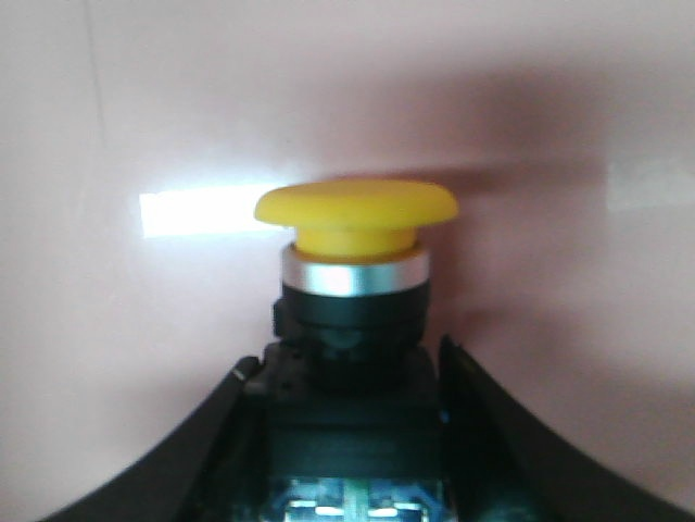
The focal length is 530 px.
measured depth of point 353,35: 13.0 centimetres
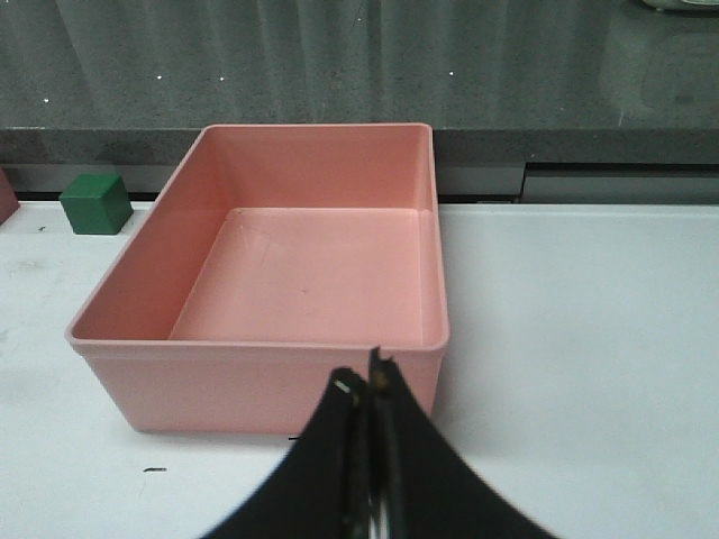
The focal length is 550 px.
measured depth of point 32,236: 61.7 centimetres
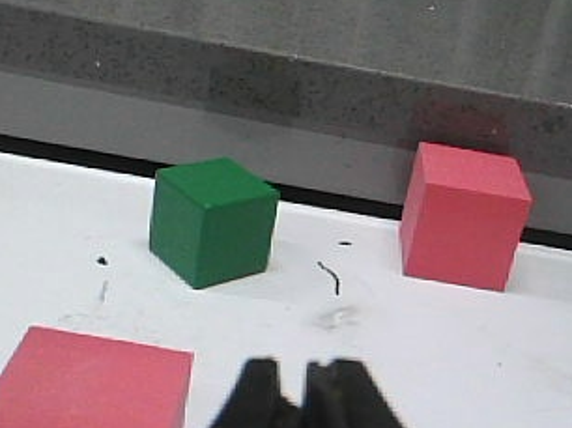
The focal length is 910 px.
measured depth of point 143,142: 58.2 centimetres
